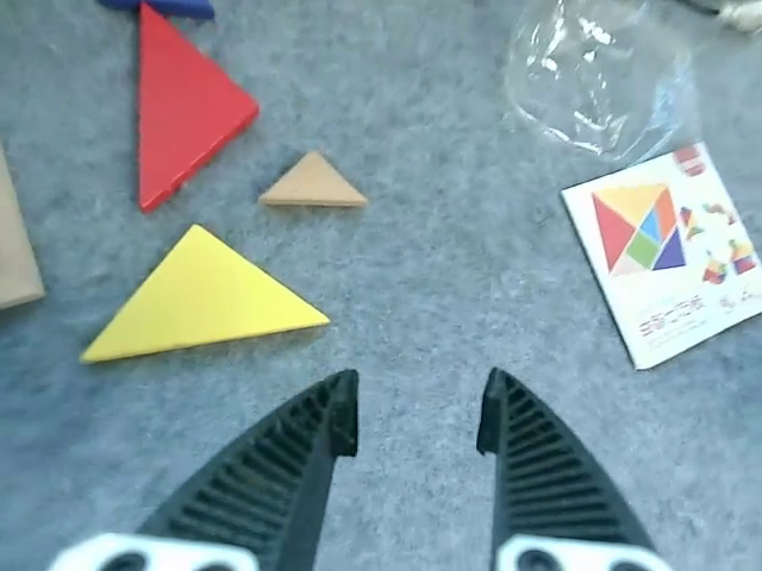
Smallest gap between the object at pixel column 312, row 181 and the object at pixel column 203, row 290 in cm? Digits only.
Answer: 2.5
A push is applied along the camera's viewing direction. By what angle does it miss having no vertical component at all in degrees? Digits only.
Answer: 73
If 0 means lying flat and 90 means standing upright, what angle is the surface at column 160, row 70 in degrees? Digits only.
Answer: 3
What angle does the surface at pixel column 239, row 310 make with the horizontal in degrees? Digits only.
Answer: 1
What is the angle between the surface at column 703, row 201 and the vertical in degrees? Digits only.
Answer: 89
